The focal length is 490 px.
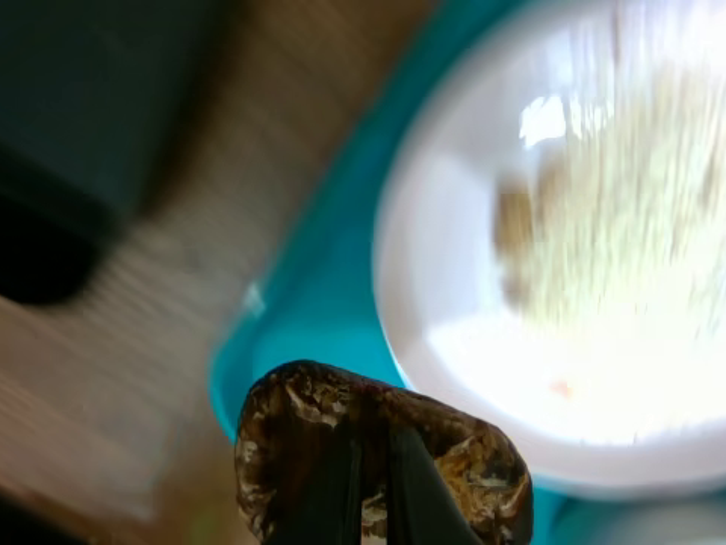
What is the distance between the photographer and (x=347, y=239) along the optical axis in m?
0.184

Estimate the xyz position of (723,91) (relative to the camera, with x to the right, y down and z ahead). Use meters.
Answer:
(0.109, -0.055, 0.144)

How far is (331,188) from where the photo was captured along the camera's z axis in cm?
17.7

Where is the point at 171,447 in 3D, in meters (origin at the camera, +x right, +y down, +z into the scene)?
(-0.094, 0.086, 0.244)

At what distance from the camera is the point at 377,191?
174 mm

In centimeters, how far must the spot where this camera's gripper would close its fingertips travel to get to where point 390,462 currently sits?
1.7

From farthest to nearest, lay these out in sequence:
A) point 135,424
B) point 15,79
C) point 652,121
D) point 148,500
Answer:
point 148,500 → point 135,424 → point 15,79 → point 652,121

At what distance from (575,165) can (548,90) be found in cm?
2.6

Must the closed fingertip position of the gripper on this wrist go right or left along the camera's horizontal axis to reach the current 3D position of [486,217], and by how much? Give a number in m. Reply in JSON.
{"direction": "right", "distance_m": 0.041}

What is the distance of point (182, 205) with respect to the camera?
188 mm

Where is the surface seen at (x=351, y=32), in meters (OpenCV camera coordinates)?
(-0.003, -0.076, 0.156)

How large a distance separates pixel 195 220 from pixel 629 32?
0.159 meters

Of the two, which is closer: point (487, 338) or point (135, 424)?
point (487, 338)

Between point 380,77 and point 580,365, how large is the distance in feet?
0.432

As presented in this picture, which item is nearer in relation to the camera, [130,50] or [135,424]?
[130,50]

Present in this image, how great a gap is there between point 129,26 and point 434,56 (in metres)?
0.101

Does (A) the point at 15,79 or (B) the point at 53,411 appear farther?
(B) the point at 53,411

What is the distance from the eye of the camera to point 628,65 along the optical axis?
145 millimetres

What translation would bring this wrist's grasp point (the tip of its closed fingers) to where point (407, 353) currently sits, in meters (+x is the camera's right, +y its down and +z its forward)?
(0.015, -0.003, 0.092)

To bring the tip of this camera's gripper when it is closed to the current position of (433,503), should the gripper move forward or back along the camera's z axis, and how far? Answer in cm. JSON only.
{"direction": "back", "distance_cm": 3.2}

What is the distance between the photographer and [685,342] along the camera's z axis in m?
0.181

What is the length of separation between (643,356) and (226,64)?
186 mm

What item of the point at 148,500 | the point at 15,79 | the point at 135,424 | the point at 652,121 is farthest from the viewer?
the point at 148,500

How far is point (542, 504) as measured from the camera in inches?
8.98

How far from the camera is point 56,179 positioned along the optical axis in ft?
0.619

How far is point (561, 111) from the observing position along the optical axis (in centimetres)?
15.2
